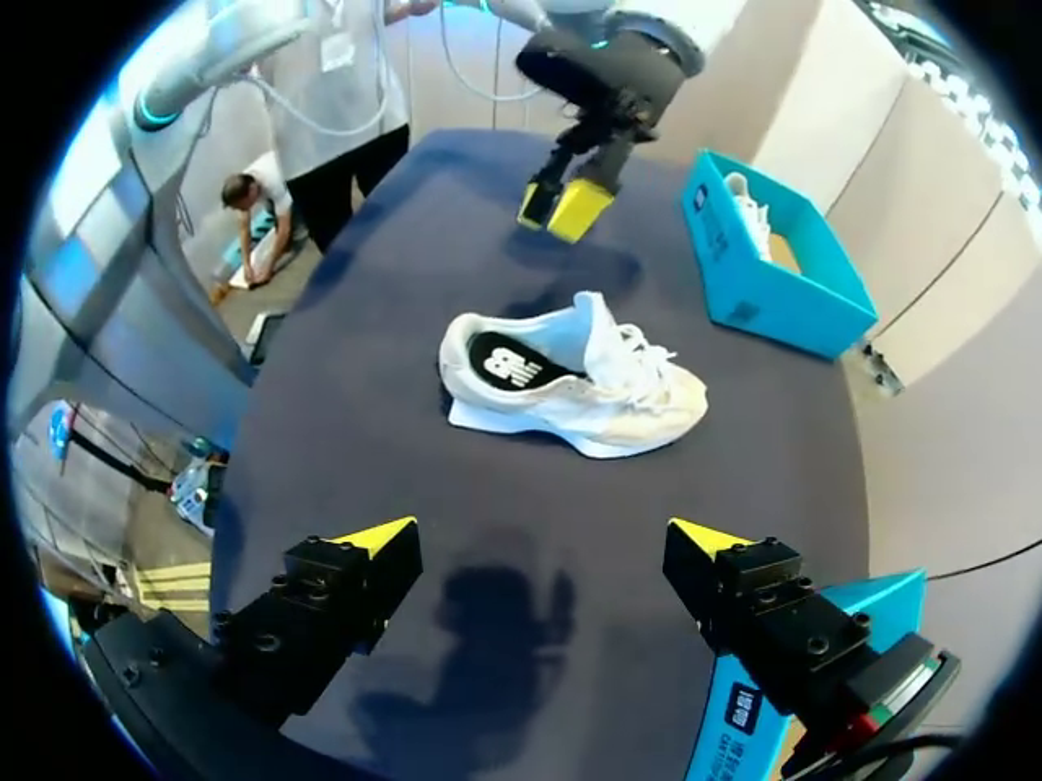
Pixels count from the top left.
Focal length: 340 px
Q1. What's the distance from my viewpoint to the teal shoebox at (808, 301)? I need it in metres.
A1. I'd say 0.376 metres.

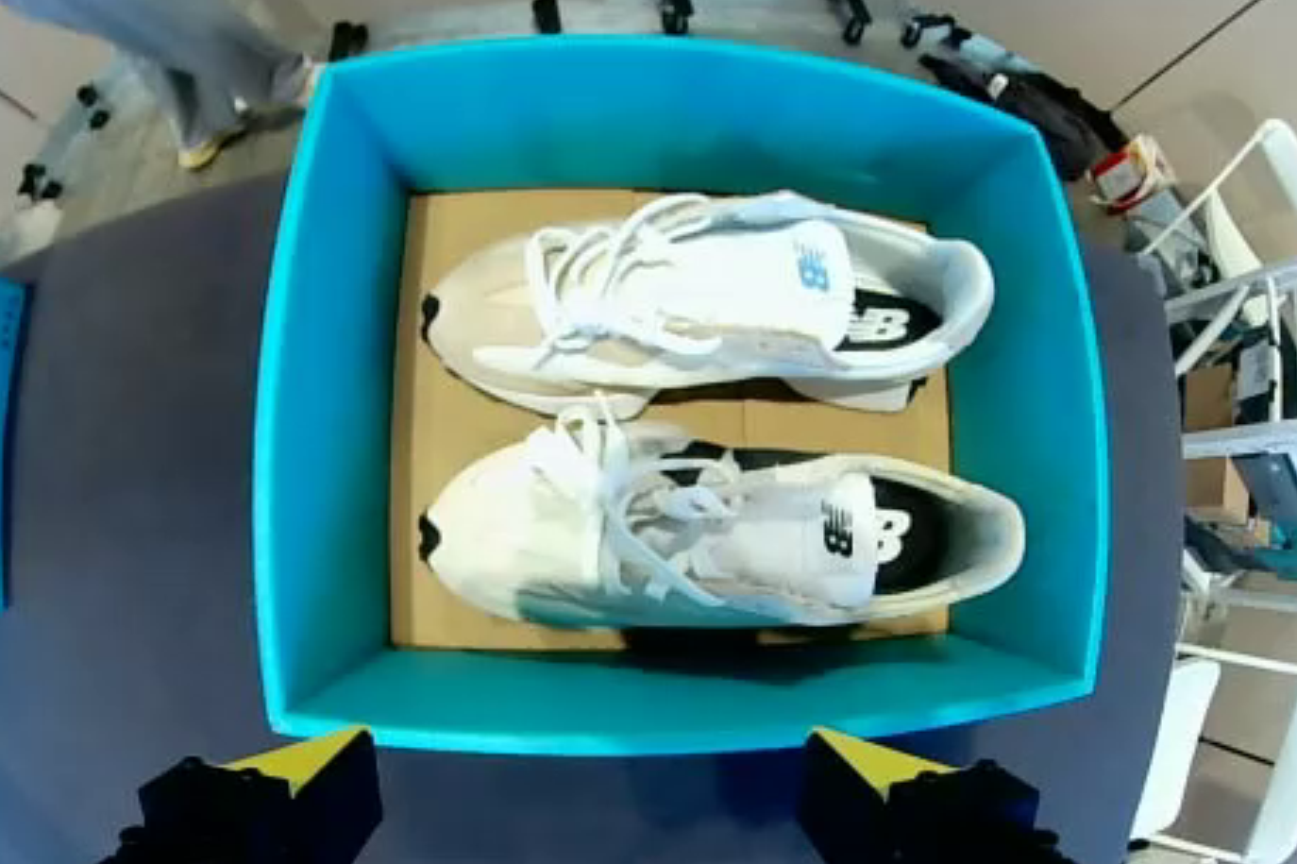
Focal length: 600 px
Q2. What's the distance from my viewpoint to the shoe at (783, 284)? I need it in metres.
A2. I'd say 0.236 metres.

